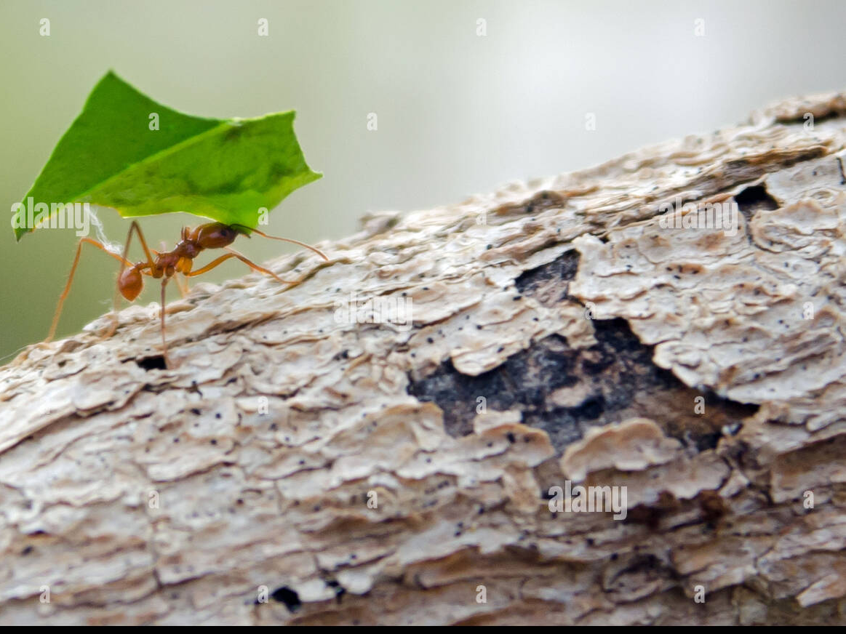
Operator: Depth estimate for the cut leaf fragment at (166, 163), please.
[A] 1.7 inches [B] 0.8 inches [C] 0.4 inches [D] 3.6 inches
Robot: A
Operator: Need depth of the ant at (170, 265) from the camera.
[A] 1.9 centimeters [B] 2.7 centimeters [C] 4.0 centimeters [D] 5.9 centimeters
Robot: D
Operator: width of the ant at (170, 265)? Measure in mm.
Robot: 11 millimeters
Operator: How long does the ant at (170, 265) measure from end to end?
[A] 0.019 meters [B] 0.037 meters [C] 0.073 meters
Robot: A
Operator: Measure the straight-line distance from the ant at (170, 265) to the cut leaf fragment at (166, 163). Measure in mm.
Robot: 16 millimeters
